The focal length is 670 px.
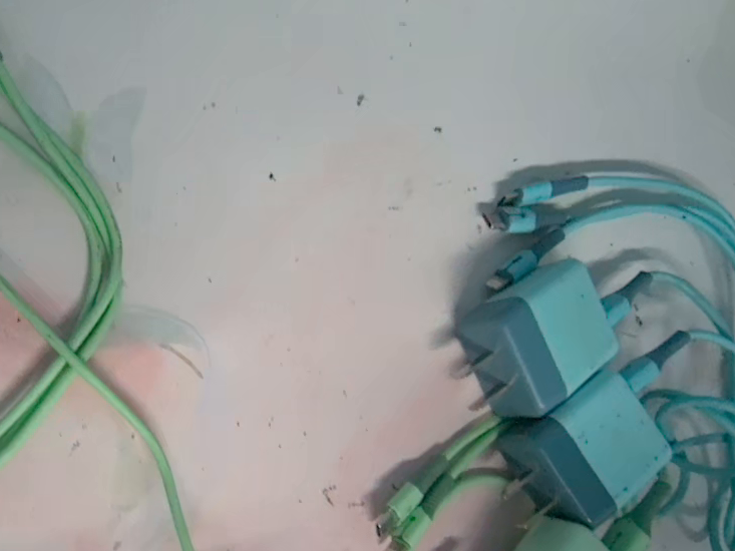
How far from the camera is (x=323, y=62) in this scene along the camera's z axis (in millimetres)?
271

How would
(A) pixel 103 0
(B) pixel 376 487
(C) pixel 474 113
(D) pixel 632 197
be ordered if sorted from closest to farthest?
(A) pixel 103 0 < (B) pixel 376 487 < (C) pixel 474 113 < (D) pixel 632 197

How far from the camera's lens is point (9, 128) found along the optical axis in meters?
0.207

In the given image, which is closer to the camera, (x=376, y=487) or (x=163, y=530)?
(x=163, y=530)

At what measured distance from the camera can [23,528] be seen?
190 millimetres

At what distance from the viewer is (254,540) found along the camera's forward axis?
229mm

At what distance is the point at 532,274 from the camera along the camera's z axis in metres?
0.281

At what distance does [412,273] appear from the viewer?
0.277 metres

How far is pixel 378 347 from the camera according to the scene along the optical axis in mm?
266

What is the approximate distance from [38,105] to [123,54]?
1.35 inches

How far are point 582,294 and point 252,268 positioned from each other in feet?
0.409

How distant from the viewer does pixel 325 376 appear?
252mm

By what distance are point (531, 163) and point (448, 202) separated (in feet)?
0.142

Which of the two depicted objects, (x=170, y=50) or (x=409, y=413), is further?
(x=409, y=413)

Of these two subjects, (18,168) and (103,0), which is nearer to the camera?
(18,168)

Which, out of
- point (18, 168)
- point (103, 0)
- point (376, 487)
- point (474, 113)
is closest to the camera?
point (18, 168)

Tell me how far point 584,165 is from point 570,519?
0.456ft

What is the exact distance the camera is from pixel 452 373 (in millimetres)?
280

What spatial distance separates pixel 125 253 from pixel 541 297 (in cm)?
15.1

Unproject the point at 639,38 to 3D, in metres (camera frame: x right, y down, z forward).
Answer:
(0.108, -0.089, 0.350)

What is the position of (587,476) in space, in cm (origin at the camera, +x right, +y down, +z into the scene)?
(7.7, 7.1, 26.5)

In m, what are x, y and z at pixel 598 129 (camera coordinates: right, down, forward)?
(0.090, -0.052, 0.332)

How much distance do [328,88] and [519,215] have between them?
3.54 inches
